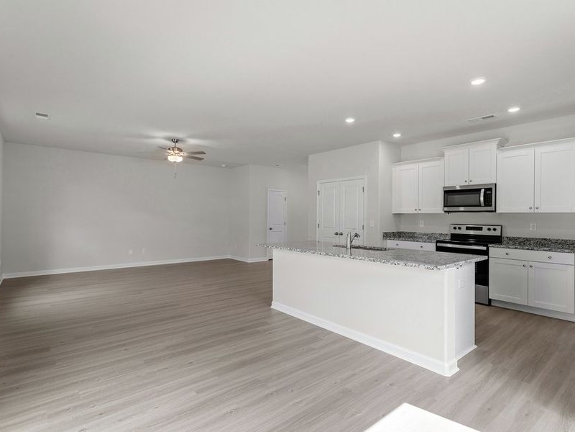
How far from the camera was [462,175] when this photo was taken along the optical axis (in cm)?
507

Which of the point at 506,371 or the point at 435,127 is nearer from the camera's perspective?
the point at 506,371

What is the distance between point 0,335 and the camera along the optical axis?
353cm

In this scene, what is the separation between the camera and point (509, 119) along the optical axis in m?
4.52

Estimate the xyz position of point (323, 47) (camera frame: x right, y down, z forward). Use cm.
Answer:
(28, -134, 262)

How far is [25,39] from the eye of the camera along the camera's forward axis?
2535 mm

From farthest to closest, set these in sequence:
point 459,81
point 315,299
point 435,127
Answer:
point 435,127 > point 315,299 > point 459,81

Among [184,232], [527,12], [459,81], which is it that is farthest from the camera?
[184,232]

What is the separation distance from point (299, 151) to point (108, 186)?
437 cm

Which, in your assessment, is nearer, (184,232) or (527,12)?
(527,12)

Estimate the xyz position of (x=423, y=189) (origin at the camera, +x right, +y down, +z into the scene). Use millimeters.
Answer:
(2303, -443, 5592)

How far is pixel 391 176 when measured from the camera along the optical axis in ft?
19.7

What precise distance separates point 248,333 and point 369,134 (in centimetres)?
357

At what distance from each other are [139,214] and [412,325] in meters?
6.86

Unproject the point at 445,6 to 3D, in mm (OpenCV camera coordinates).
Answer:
(1005, -1335, 2107)

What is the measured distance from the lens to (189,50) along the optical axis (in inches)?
106

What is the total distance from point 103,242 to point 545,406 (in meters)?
7.85

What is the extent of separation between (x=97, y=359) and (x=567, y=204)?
18.0 ft

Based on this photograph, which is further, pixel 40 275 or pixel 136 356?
pixel 40 275

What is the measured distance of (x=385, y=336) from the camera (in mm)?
3177

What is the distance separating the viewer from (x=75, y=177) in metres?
7.05

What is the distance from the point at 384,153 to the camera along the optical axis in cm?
588

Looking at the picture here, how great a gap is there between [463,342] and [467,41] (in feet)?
8.35
